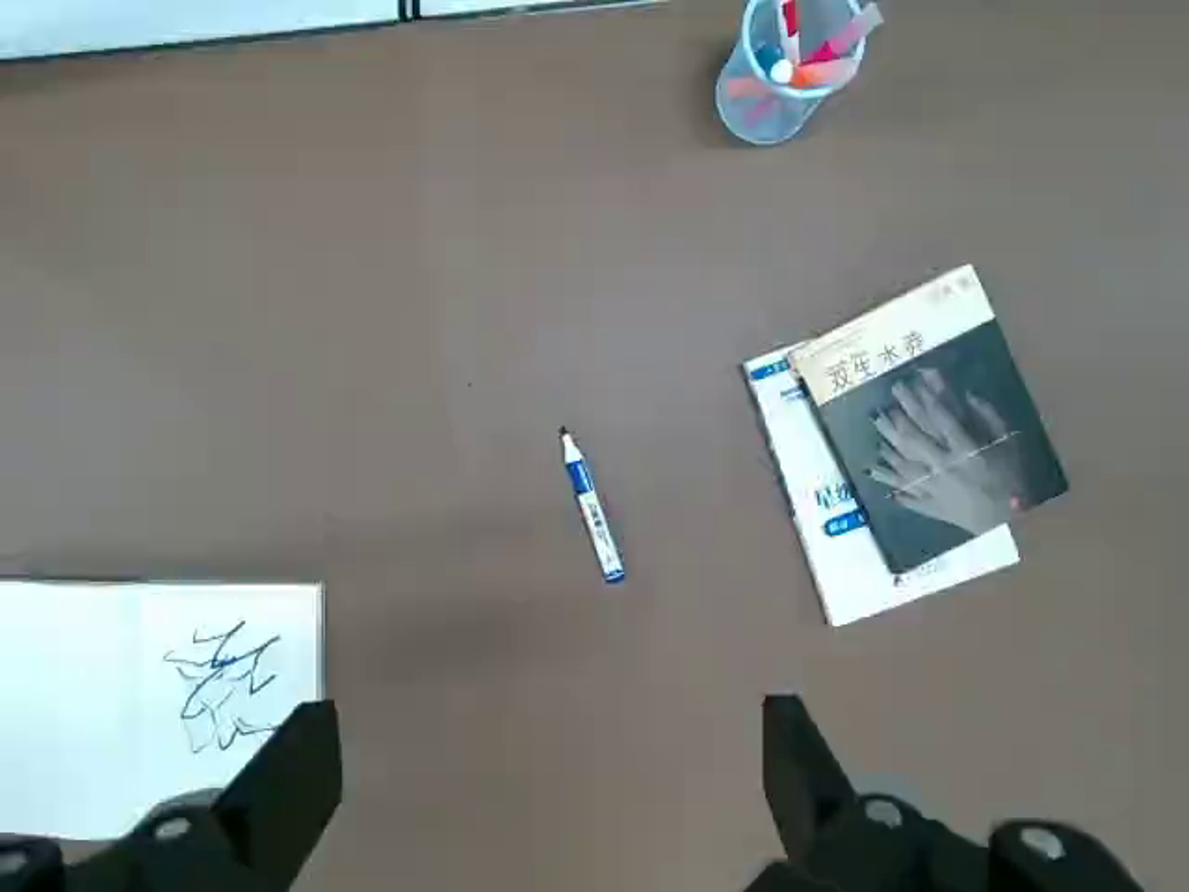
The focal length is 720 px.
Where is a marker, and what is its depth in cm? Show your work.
Position in the image: (595, 506)
Edge pixels: (562, 428), (617, 582)
Size in pixels = √((617 - 562)² + (582 - 428)²) = 164 px
Real size ≈ 13.7 cm
Depth = focal length · real size / size in pixels = 720 · 13.7 / 164 = 60.1 cm
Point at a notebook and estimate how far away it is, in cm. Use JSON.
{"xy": [160, 707], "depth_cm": 59.5}
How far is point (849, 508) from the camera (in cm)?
60.6
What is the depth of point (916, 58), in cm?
60.9
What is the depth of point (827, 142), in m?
0.609
